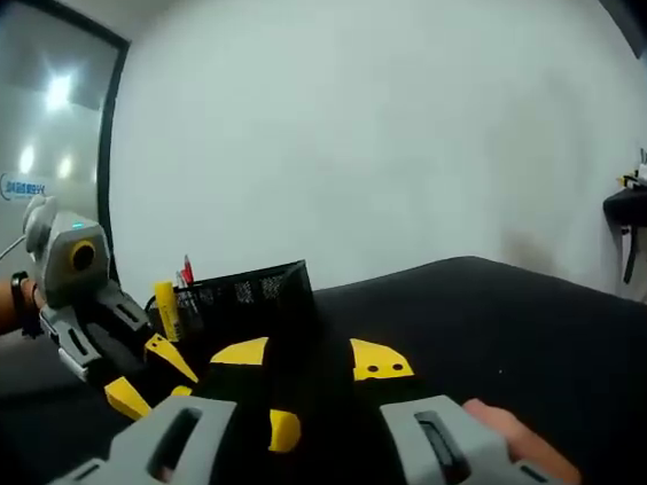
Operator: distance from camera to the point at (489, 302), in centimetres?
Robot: 24.1
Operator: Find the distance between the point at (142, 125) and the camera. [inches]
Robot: 27.4
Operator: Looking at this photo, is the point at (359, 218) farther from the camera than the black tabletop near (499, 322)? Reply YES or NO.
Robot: YES
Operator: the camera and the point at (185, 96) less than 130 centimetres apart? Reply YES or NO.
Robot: YES
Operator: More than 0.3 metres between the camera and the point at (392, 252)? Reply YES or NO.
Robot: YES
